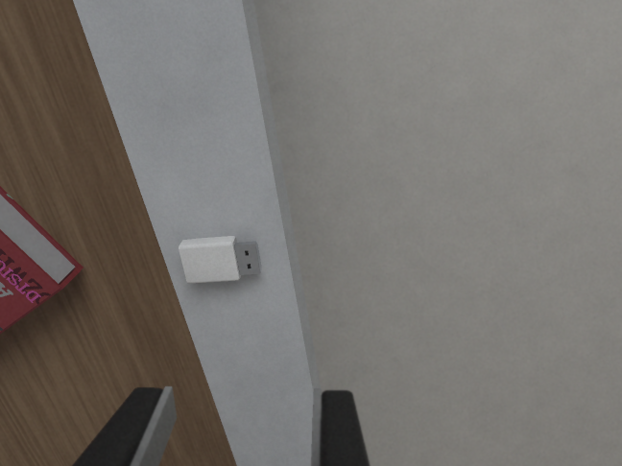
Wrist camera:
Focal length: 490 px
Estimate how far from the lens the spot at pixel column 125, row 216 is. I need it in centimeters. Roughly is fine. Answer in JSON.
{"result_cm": 21}
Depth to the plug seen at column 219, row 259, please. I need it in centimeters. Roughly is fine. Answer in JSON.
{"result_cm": 20}
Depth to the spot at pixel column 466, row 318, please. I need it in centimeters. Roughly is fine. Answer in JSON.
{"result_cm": 118}
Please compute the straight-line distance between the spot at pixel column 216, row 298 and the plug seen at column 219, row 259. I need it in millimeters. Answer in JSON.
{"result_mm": 26}
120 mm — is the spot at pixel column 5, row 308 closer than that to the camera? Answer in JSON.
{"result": false}
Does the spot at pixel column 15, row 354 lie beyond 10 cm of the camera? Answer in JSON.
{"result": true}
